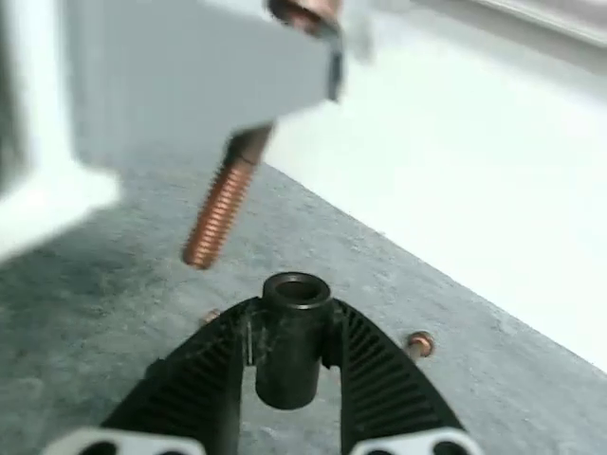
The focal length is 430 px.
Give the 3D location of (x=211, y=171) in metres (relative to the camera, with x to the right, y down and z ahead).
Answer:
(-0.105, -0.058, 0.431)

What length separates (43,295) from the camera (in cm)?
22.5

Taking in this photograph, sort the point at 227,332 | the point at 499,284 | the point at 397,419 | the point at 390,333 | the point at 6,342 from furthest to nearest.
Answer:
the point at 499,284, the point at 390,333, the point at 6,342, the point at 227,332, the point at 397,419

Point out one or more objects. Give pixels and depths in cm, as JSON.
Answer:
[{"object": "black sleeve", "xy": [287, 355], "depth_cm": 11.8}]

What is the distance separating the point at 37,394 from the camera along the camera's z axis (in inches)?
7.09

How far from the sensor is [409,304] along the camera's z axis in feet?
1.190

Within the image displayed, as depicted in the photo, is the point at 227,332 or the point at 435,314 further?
the point at 435,314

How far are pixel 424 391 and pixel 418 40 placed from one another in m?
0.416

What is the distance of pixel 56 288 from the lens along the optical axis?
0.232 metres

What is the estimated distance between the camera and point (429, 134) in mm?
442

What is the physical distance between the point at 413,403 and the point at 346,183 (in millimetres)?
425

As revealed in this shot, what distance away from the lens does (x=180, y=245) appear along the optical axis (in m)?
0.306

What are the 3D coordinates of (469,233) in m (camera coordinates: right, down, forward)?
(0.157, 0.006, 0.436)

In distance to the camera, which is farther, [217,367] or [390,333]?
[390,333]

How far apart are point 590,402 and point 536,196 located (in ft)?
0.588

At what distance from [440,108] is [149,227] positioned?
0.981ft

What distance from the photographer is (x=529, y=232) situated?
1.335 feet

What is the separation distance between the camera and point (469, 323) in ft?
1.236
